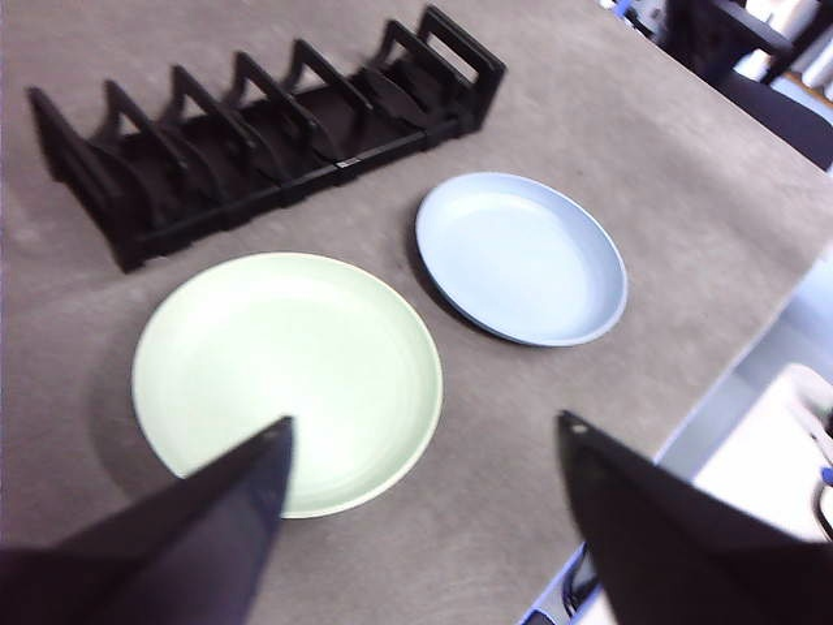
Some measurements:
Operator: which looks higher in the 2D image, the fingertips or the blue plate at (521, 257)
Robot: the blue plate at (521, 257)
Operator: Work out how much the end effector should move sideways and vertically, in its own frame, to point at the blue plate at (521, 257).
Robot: right by 8.8 cm, then down by 7.2 cm
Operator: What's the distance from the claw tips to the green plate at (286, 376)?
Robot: 30.0 cm
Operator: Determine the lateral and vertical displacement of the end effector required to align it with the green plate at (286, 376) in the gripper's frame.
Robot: left by 9.8 cm, then down by 11.6 cm
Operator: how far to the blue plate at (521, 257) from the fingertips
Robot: 43.5 cm
